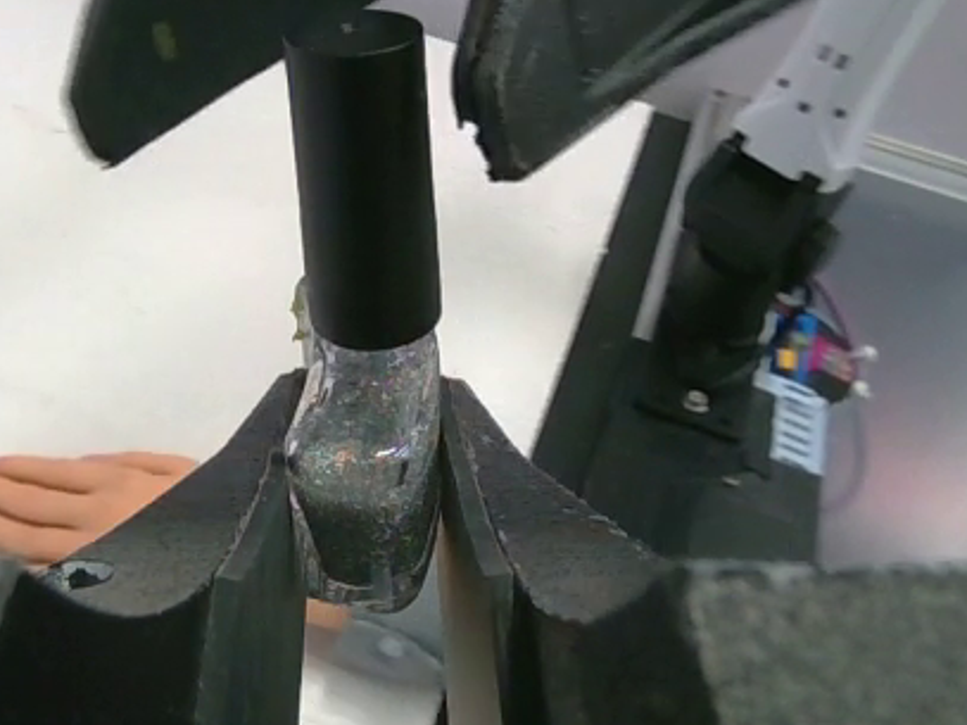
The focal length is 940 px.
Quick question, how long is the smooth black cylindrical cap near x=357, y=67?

0.039 m.

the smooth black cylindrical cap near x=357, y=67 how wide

0.015 m.

